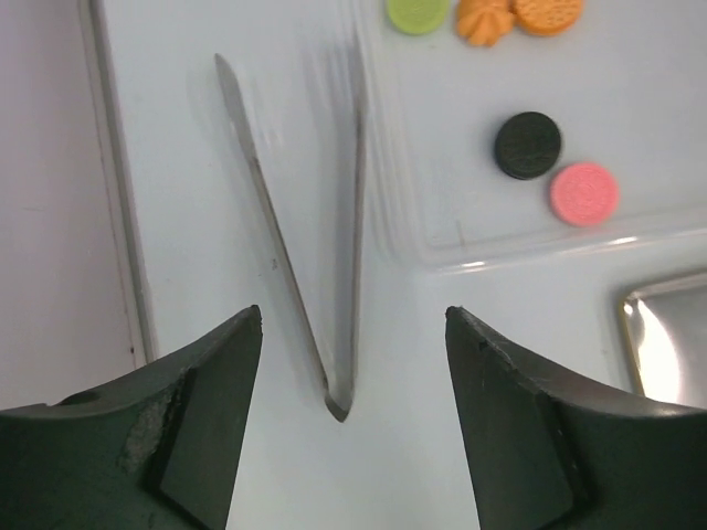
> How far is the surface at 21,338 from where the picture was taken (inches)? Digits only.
11.2
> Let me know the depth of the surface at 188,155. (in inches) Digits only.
13.3
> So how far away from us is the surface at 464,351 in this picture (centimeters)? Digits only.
12.7
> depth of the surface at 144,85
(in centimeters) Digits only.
34.7
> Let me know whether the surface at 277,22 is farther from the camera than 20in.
nope
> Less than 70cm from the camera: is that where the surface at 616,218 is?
yep
